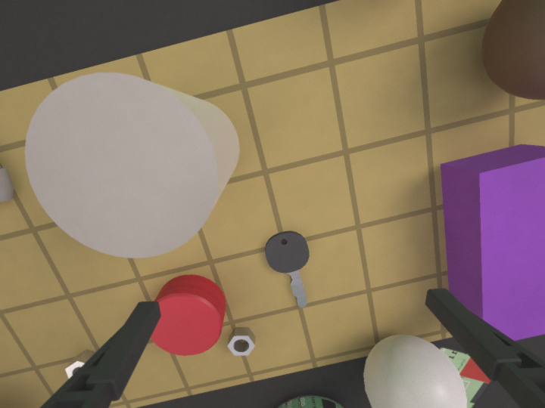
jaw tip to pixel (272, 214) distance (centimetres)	6.9
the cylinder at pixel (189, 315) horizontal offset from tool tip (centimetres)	left: 5.5
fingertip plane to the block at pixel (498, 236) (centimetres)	3.7
